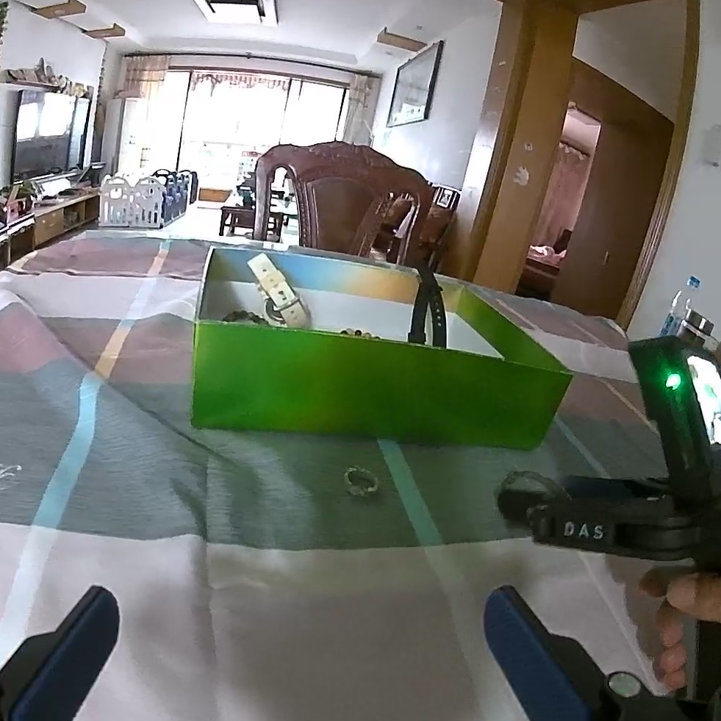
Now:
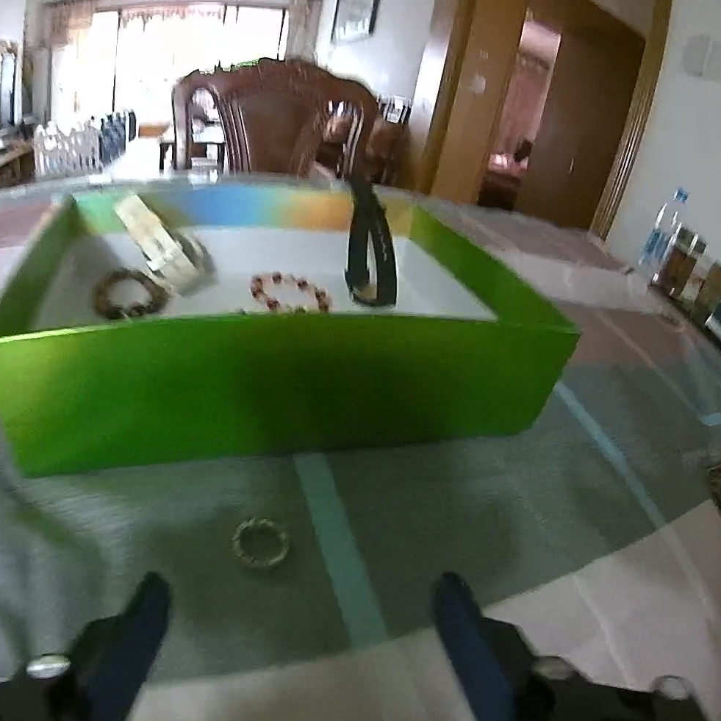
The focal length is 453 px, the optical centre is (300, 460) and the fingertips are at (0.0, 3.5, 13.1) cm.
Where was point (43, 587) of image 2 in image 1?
[218, 488]
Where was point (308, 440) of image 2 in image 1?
[385, 431]
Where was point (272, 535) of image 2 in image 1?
[368, 478]
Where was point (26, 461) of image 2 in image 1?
[198, 416]
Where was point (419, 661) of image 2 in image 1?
[463, 560]
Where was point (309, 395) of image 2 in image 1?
[388, 397]
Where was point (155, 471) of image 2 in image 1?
[287, 436]
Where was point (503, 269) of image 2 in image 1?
[529, 341]
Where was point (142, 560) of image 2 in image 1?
[286, 481]
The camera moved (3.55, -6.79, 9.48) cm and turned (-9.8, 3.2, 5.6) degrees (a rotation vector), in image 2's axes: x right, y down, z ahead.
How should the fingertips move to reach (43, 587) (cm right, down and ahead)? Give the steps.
In image 1: (218, 488)
Lens distortion: too large to triangulate
Estimated depth ≈ 14.2 cm
Right of the camera ≈ -9.4 cm
Down from the camera ≈ 4.7 cm
Offset = (right, down, depth) - fingertips = (-9.4, 4.7, 14.2) - (0.0, 3.5, 13.1) = (-9.4, 1.2, 1.1) cm
Would closing now pinch that exact spot? no
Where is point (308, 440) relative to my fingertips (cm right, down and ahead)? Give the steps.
In image 1: (385, 431)
Lens distortion: small
With the camera's turn undone = (385, 431) rotated by (9.8, -3.2, -5.6) degrees = (354, 345)
Disparity in y = 345 - 440 = -95 px
Pixels from centre = 345 - 460 = -115 px
Depth = (focal length * move down - pixels from centre * move ahead) / disparity = (453 * (-6.79) - (-115) * 9.48) / (-95) = (-3075.87 - (-1090.2)) / (-95) = -1985.67 / (-95) = 20.9 cm
Right of the camera = (x - centre x) * depth / focal length = (308 - 300) * 20.9 / 453 = 0.4 cm
Down from the camera = (y - centre y) * depth / focal length = (440 - 460) * 20.9 / 453 = -0.9 cm
Offset = (right, down, depth) - fingertips = (0.4, -0.9, 20.9) - (0.0, 3.5, 13.1) = (0.4, -4.4, 7.8) cm
Would closing now pinch that exact spot? no
